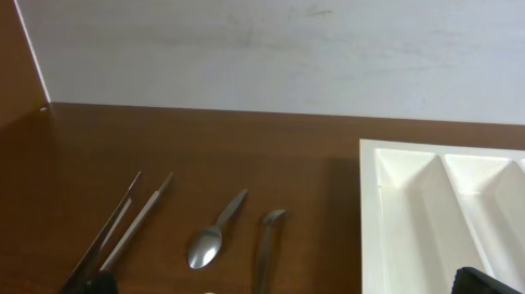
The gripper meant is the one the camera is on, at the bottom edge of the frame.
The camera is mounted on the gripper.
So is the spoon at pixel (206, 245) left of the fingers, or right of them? left
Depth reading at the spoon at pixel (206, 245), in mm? about 336 millimeters
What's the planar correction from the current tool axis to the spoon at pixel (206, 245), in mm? 78 millimeters to the left / 146 millimeters down
